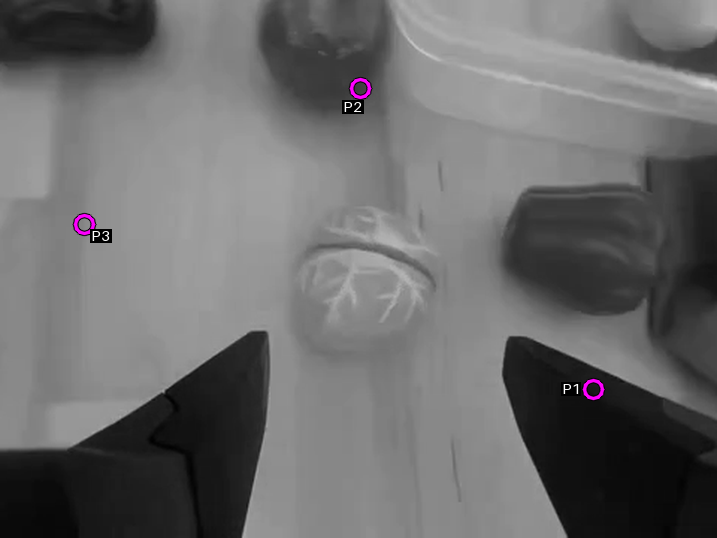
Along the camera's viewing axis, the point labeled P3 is 18.6 centimeters out.
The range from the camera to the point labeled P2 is 19.0 centimeters.
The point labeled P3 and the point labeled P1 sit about 18.3 centimeters from each other.
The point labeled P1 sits 8.2 centimeters from the camera.
